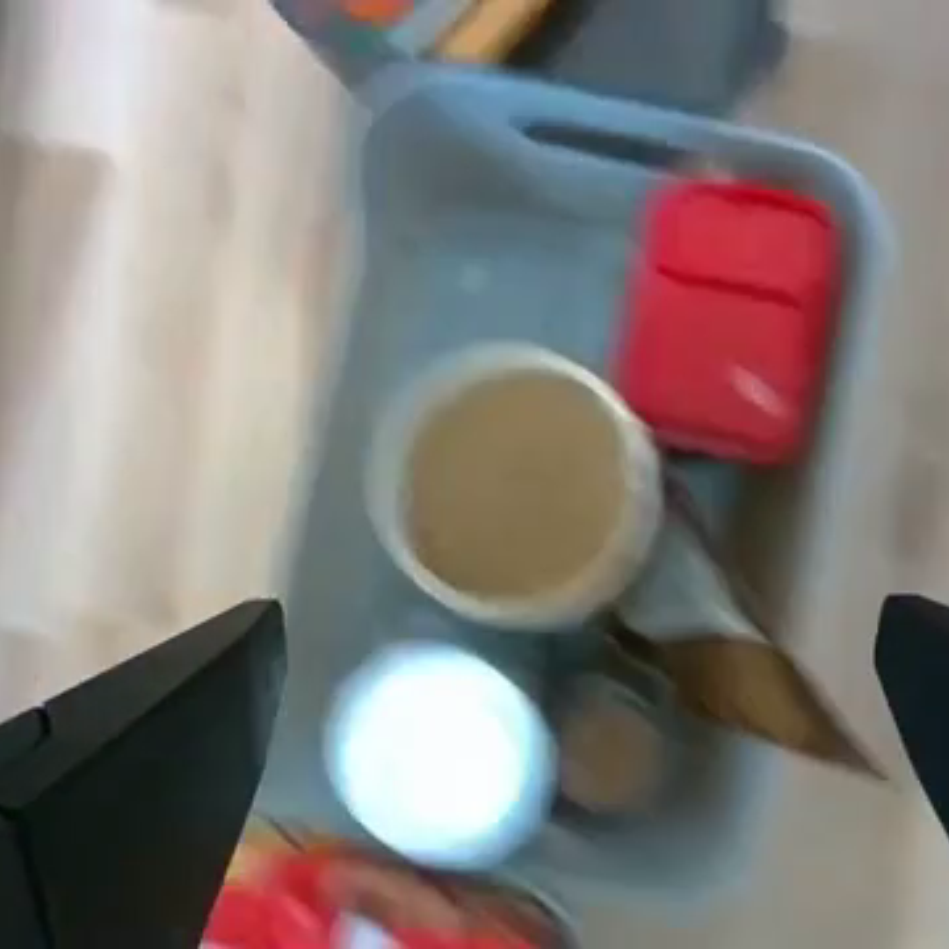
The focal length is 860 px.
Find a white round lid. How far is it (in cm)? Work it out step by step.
Location: (431, 752)
Endpoints: (353, 671), (523, 841)
Apparent size = sqrt((523 - 353)**2 + (841 - 671)**2) = 240 px
Physical size ~ 5.0 cm
Depth = focal length * physical size / apparent size = 860 * 5.0 / 240 = 17.9 cm
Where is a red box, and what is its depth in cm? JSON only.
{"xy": [723, 312], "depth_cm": 20.5}
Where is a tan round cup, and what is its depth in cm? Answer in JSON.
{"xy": [515, 494], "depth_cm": 17.9}
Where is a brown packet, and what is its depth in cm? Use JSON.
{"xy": [742, 678], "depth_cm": 20.1}
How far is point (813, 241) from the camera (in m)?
0.205
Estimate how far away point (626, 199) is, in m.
0.260
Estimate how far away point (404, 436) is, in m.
0.181
